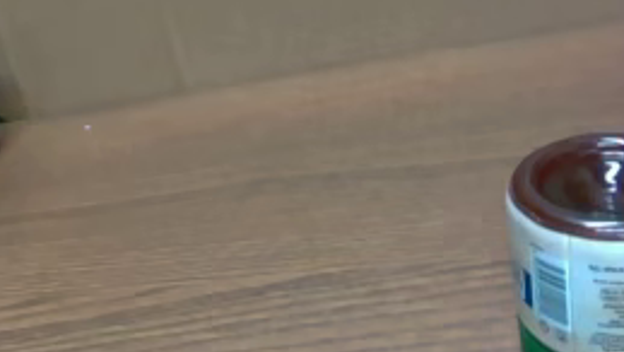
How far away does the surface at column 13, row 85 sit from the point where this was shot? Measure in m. Roughly 0.652 m
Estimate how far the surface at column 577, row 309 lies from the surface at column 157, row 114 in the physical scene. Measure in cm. Roughly 39.9 cm
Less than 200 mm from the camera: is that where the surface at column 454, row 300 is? No
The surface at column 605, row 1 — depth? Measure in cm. Roughly 60.2 cm
